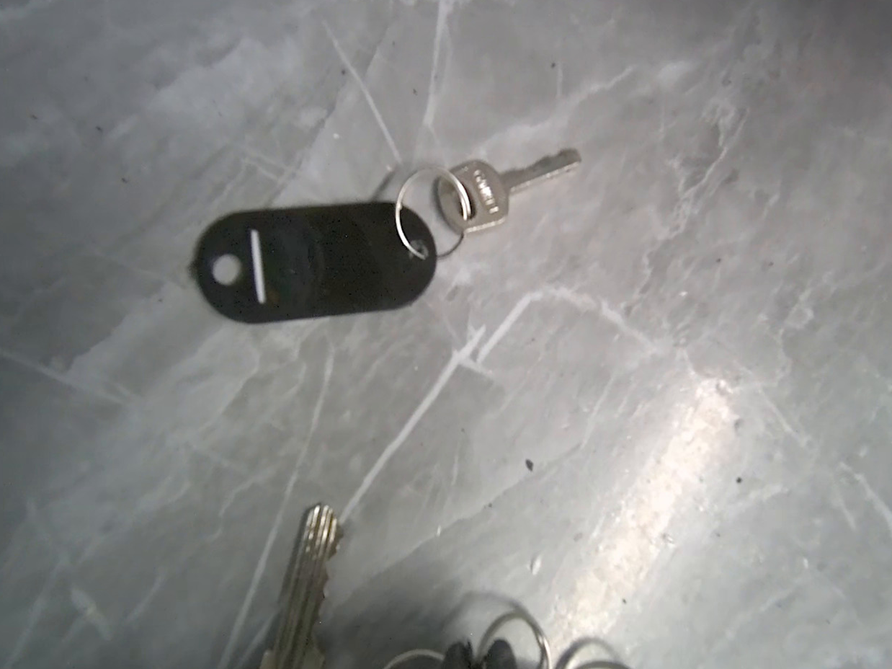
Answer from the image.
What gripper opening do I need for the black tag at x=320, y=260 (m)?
roughly 0.022 meters
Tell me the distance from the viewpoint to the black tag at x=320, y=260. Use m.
The black tag at x=320, y=260 sits about 0.102 meters away.
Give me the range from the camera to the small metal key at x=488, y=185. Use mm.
110 millimeters, roughly.
